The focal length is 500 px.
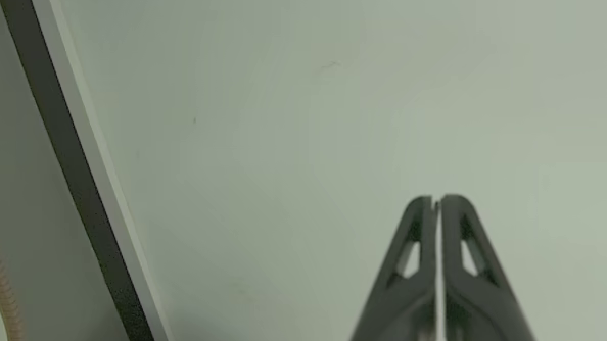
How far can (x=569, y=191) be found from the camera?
61.5 cm

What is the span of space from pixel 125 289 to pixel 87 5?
436 mm

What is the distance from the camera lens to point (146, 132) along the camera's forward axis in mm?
720

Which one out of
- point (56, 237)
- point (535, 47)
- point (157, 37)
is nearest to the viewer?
point (535, 47)

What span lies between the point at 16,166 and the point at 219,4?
1.062 ft

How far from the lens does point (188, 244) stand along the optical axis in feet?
2.634

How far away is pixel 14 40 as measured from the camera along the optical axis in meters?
0.688

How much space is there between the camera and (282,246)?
767mm

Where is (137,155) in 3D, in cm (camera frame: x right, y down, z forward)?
(-21.6, -2.1, 74.3)

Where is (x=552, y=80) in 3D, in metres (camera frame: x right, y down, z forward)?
(0.294, -0.110, 0.553)

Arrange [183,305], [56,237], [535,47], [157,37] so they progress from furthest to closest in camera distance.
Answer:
[183,305] → [56,237] → [157,37] → [535,47]

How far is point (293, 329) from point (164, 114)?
39.7 cm

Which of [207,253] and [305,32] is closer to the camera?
[305,32]

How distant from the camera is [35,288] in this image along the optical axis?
0.733m

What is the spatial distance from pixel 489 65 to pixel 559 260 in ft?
1.043

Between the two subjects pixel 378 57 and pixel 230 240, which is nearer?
pixel 378 57

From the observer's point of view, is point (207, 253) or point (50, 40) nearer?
point (50, 40)

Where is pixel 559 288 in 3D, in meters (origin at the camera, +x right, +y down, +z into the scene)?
(0.382, 0.180, 0.694)

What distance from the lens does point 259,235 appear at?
76.6 cm

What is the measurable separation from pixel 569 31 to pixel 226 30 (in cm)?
40.0

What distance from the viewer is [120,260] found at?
2.739ft

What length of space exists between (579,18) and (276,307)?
0.614 m

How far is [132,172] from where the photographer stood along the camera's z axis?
29.88 inches
